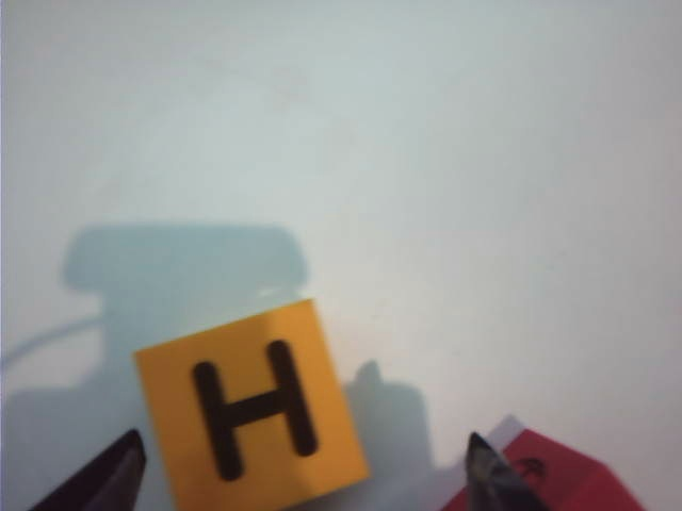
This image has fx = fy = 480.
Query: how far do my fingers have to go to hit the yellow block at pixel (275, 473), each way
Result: left by 0.010m, down by 0.032m, forward by 0.019m
